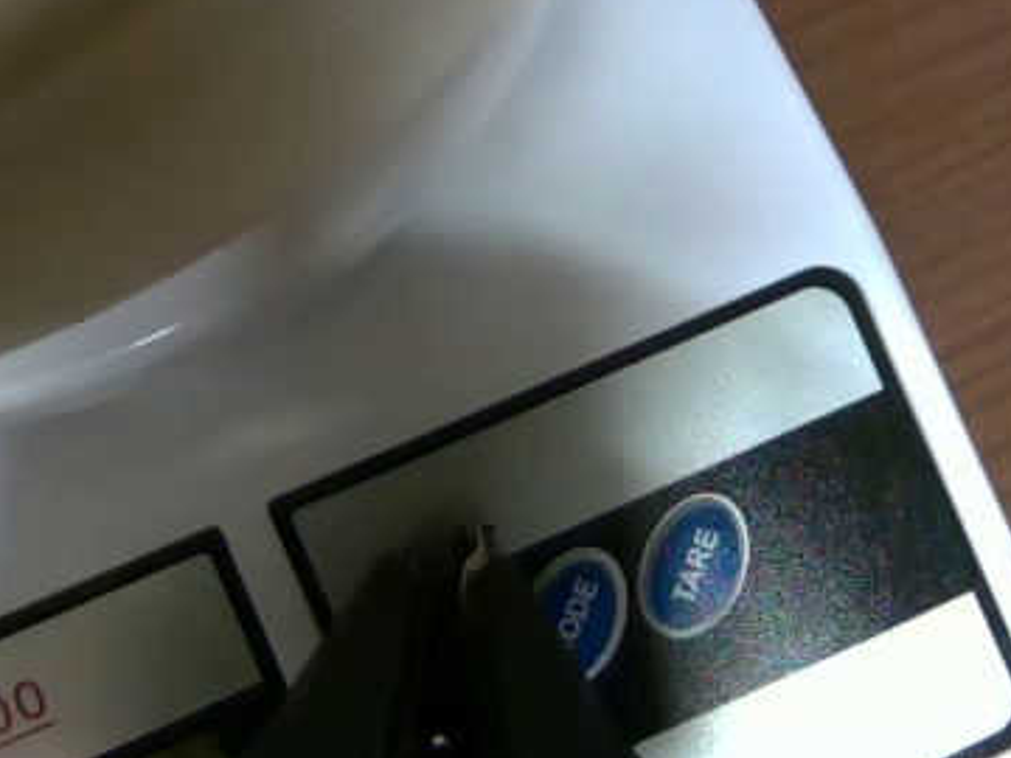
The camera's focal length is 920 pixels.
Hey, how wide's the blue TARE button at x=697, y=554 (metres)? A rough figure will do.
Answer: 0.01
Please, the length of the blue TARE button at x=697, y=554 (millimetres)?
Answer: 16
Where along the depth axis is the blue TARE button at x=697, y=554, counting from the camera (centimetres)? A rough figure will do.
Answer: 10
